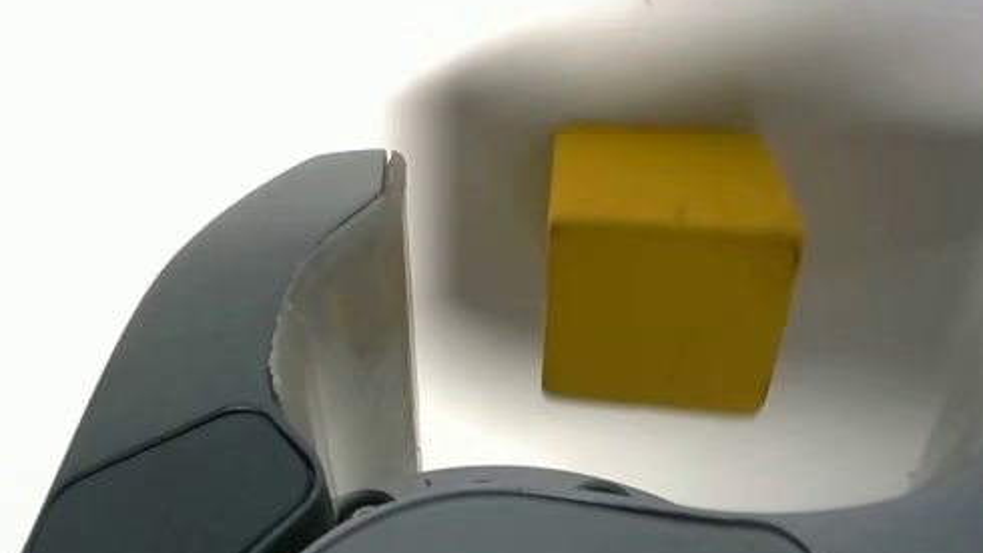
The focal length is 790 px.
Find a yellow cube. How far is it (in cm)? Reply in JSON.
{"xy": [675, 225], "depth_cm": 12.5}
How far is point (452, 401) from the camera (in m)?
0.208
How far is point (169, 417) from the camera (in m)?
0.074
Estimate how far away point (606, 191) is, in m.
0.136
